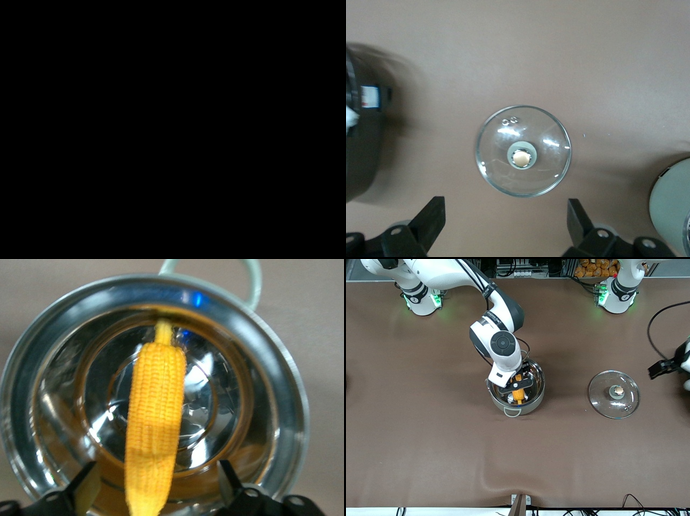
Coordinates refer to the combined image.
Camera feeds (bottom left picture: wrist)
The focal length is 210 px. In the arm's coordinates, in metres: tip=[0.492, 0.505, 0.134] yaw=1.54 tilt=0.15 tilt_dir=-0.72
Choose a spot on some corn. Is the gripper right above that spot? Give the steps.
Corn: at (155, 425)
Spot straight below the gripper: (163, 447)
Gap right in the picture ~ -0.008 m
Gap up in the picture ~ 0.022 m
Picture right, in the arm's axes = (cos(yaw), sin(yaw)) = (cos(1.54), sin(1.54)) = (0.031, 1.000)
Picture up, in the arm's axes = (-sin(yaw), cos(yaw)) = (-1.000, 0.031)
Move = gap right * picture right + gap up * picture up = -0.008 * (0.031, 1.000) + 0.022 * (-1.000, 0.031) = (-0.022, -0.007) m
New position = tip + move = (0.492, 0.505) + (-0.022, -0.007) = (0.470, 0.498) m
Distance to move = sqrt((-0.022)**2 + (-0.007)**2) = 0.023 m
Lined up (within 0.02 m)? 0.023 >= 0.02, so no
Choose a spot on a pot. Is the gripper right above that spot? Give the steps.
Pot: at (293, 403)
Spot straight below the gripper: (163, 447)
Gap right in the picture ~ 0.107 m
Gap up in the picture ~ 0.044 m
Picture right, in the arm's axes = (cos(yaw), sin(yaw)) = (cos(1.54), sin(1.54)) = (0.031, 1.000)
Picture up, in the arm's axes = (-sin(yaw), cos(yaw)) = (-1.000, 0.031)
Move = gap right * picture right + gap up * picture up = 0.107 * (0.031, 1.000) + 0.044 * (-1.000, 0.031) = (-0.041, 0.108) m
New position = tip + move = (0.492, 0.505) + (-0.041, 0.108) = (0.451, 0.613) m
Distance to move = sqrt((-0.041)**2 + 0.108**2) = 0.116 m
Lined up (within 0.02 m)? 0.116 >= 0.02, so no
